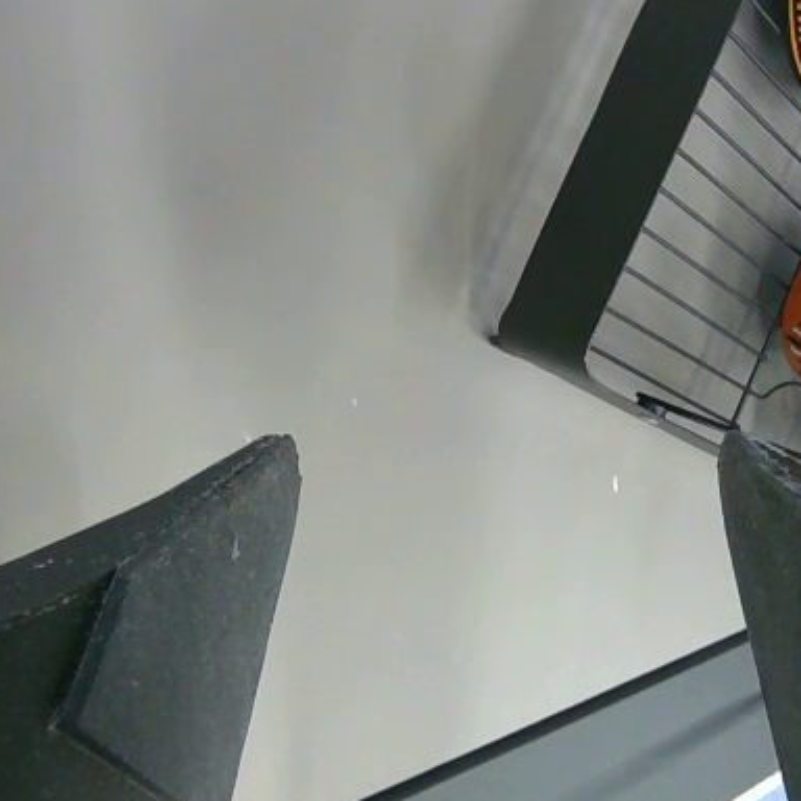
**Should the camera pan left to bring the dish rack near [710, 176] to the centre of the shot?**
no

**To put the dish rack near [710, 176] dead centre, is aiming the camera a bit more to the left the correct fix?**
no

